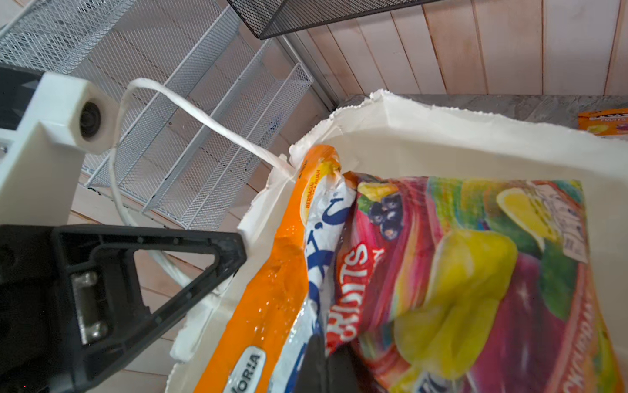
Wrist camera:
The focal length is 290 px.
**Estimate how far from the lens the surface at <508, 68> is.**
41.9 centimetres

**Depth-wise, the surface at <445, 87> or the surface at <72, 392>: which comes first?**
the surface at <72, 392>

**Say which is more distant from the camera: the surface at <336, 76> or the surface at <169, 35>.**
the surface at <336, 76>

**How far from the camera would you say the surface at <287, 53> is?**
55.9 centimetres

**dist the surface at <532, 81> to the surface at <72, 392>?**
55.3 centimetres

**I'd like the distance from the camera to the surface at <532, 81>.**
40.9 centimetres

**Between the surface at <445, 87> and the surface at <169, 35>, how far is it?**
47.0 centimetres

